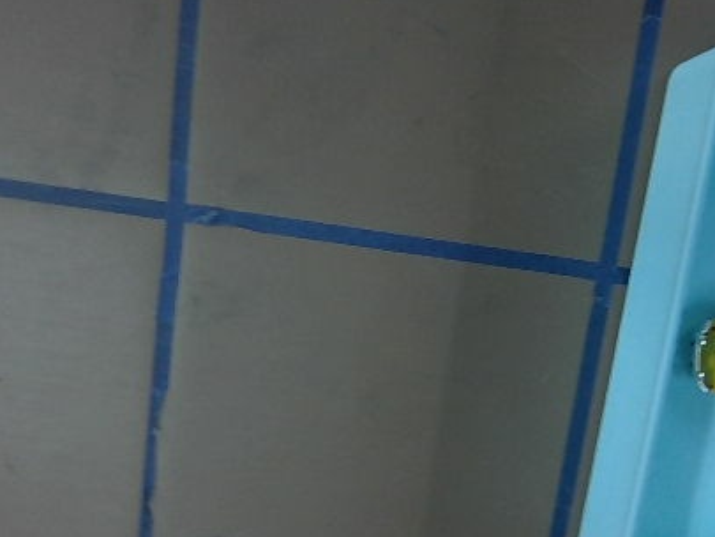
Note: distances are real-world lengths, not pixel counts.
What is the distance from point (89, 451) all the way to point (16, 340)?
76 mm

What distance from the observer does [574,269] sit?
442 mm

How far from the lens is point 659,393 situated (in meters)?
0.351

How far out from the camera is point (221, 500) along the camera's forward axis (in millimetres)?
486

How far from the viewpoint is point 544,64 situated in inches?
16.51

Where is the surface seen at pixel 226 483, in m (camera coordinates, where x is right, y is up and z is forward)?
(-0.076, -0.125, 0.484)

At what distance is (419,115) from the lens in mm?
430

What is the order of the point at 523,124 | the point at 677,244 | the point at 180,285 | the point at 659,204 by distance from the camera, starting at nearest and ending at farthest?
the point at 677,244, the point at 659,204, the point at 523,124, the point at 180,285

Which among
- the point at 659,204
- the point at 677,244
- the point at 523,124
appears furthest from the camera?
the point at 523,124

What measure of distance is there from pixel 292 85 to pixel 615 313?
21.4cm

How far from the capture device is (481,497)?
18.68 inches

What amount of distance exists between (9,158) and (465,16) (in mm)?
253

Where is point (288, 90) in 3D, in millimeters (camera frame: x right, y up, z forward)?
(-36, 93, 432)

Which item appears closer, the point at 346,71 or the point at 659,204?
the point at 659,204

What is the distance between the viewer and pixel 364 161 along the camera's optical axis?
43.7 cm

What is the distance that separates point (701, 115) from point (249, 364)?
0.270m

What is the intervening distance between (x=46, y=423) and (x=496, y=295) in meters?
0.267

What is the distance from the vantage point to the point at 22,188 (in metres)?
0.454

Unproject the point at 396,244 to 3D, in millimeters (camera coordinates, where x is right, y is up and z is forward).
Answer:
(21, 13, 446)

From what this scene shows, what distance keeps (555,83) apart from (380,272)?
137 millimetres

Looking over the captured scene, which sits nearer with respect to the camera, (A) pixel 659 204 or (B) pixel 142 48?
(A) pixel 659 204

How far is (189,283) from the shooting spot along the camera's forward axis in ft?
1.506

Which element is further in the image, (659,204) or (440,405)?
(440,405)
